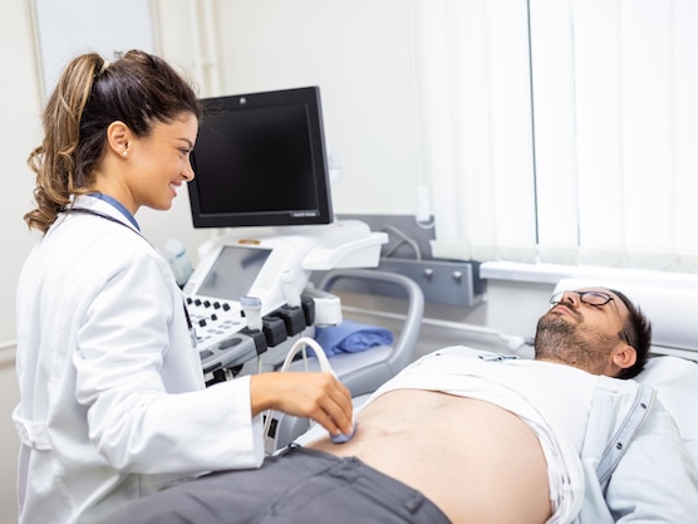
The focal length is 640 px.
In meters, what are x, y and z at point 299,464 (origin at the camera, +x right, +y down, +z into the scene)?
(-0.08, 0.33, 1.03)

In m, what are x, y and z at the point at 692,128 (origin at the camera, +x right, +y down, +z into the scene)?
(0.85, -0.33, 1.58)

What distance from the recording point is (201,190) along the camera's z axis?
6.92 ft

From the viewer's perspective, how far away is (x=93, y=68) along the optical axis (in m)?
1.05

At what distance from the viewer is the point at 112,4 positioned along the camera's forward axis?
2.41m

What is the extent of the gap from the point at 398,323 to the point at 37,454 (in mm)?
1468

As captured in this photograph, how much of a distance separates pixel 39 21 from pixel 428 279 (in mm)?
1600

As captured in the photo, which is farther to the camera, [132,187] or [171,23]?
[171,23]

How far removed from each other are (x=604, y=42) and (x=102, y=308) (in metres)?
1.43

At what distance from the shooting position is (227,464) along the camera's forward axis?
2.98 feet

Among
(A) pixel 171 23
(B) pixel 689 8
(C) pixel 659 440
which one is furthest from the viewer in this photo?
(A) pixel 171 23

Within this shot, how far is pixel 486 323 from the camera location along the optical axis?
82.9 inches

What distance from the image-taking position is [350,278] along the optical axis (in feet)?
7.77

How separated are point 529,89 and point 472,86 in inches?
7.1

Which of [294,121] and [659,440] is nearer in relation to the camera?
[659,440]

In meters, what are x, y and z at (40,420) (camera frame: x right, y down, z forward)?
(-0.49, 0.25, 1.02)

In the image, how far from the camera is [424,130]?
6.82 feet

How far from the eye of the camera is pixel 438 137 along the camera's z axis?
204 cm

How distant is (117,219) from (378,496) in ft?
1.92

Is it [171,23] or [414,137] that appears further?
[171,23]

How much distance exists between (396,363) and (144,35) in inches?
64.3

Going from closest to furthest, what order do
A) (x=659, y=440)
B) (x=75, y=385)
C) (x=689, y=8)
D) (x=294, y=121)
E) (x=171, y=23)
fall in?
1. (x=75, y=385)
2. (x=659, y=440)
3. (x=689, y=8)
4. (x=294, y=121)
5. (x=171, y=23)

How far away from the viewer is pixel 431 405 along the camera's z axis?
4.19 feet
